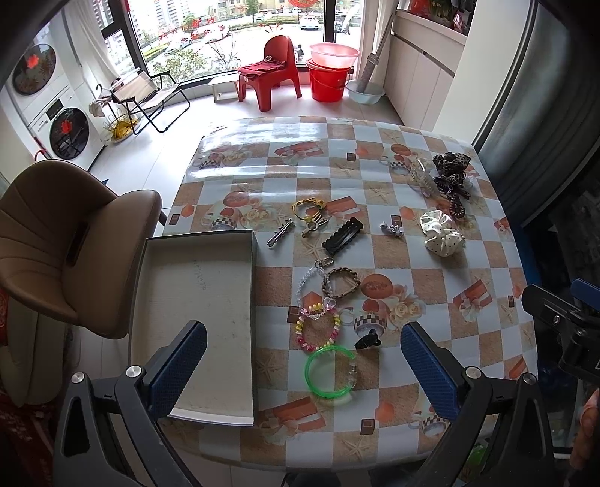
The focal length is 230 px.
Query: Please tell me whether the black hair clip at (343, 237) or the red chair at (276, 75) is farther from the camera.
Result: the red chair
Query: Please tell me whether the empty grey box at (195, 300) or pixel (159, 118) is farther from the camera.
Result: pixel (159, 118)
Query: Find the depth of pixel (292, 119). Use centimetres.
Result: 52.3 centimetres
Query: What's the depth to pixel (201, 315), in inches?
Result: 12.9 inches
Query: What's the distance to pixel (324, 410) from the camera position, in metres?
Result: 0.274 metres
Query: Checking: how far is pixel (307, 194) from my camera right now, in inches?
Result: 16.9 inches
